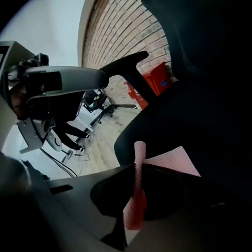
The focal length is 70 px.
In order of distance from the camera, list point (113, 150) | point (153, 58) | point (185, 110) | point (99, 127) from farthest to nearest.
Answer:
point (99, 127)
point (113, 150)
point (153, 58)
point (185, 110)

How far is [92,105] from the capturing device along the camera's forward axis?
6.088 ft

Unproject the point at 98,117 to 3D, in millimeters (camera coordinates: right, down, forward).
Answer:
(-858, -252, 2320)

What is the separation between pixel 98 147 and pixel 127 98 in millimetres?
1035

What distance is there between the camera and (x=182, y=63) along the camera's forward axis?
0.691 feet

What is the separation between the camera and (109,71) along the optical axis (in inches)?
6.87

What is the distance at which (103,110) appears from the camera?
2075mm

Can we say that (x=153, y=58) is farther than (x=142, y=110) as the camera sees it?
Yes

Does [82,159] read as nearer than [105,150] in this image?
No

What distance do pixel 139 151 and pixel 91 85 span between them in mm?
106

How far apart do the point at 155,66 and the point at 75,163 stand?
86.31 inches

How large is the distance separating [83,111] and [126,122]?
1.555 metres

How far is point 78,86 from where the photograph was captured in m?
0.071

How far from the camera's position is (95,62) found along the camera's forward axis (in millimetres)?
1087

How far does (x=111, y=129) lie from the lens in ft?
4.735

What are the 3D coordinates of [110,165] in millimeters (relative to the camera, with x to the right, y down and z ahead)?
(-192, 475, 847)

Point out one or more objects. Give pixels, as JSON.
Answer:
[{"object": "cloth", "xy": [169, 159]}, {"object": "seat", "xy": [217, 133]}]

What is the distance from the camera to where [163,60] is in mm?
411
